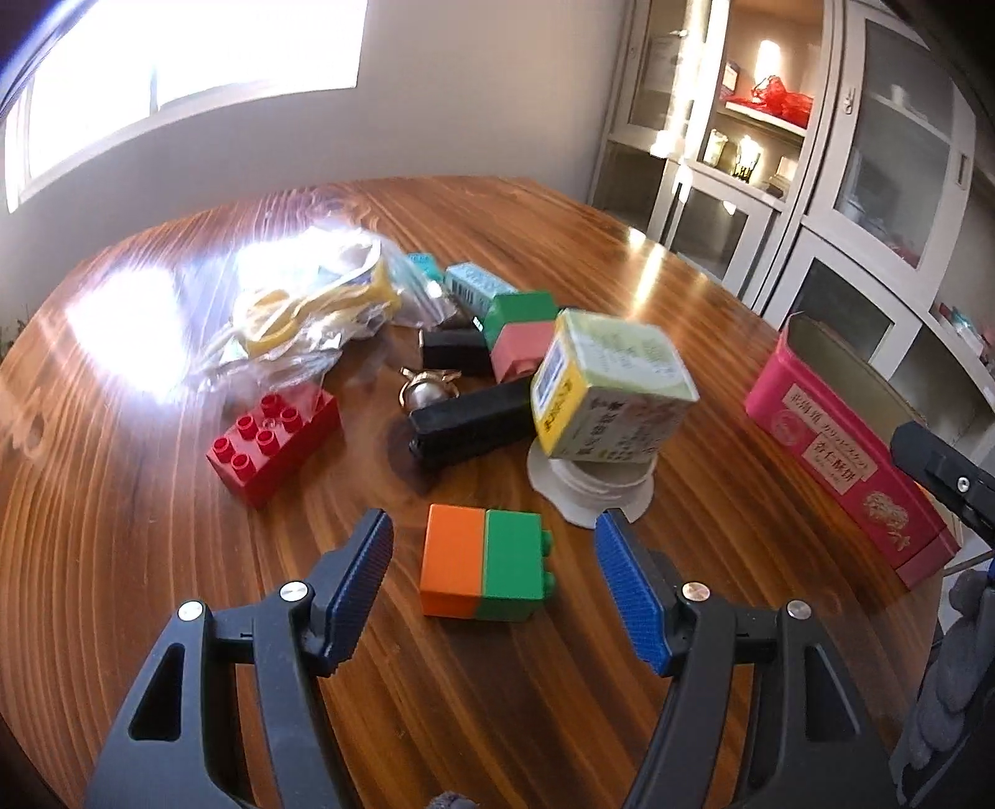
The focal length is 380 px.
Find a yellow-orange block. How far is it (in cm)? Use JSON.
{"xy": [451, 585], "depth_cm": 10.7}
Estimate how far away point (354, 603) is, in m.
0.078
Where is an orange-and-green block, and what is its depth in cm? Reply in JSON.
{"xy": [485, 560], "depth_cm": 11.4}
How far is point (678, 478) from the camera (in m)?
0.189
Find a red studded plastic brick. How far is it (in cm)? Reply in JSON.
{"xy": [281, 430], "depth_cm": 15.4}
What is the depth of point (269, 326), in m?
0.161
